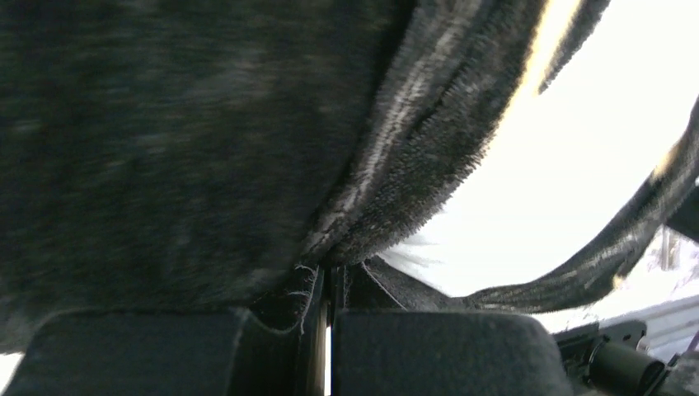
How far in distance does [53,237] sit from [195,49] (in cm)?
5.2

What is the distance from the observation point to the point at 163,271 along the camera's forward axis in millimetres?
90

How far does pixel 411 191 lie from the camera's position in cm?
10.8

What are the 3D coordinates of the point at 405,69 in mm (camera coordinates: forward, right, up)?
(89, 13, 33)

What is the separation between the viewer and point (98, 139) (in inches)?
2.92

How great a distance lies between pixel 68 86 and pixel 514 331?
8.7cm

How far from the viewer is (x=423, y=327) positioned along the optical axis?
33 mm

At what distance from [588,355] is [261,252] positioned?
0.483 metres

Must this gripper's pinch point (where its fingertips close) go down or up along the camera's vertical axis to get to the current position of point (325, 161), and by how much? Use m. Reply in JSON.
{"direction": "up", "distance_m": 0.030}

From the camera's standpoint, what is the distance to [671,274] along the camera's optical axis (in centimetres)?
50.6

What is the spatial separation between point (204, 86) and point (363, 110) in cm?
3.8

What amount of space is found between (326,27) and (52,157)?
0.212ft

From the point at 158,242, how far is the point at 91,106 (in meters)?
0.033

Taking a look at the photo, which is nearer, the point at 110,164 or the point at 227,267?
the point at 110,164

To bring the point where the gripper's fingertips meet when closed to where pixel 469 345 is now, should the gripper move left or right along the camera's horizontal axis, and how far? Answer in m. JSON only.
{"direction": "right", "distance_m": 0.018}

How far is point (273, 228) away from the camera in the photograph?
98mm

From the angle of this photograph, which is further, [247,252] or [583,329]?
[583,329]

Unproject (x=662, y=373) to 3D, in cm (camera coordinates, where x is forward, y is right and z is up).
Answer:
(37.1, 32.5, -18.0)

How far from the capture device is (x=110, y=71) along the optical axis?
0.232 feet

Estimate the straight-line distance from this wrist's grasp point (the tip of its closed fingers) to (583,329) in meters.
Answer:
0.428

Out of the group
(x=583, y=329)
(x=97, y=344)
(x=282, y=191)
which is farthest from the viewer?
(x=583, y=329)

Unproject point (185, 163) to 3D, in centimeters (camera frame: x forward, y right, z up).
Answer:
(8.1, -3.8, 0.9)

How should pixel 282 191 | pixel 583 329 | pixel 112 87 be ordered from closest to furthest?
pixel 112 87 < pixel 282 191 < pixel 583 329

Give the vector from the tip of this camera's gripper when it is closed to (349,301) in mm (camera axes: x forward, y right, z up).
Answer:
(-67, 6, -4)

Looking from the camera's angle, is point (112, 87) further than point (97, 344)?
Yes

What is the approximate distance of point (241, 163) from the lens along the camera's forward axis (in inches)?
3.41

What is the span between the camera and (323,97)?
88 millimetres
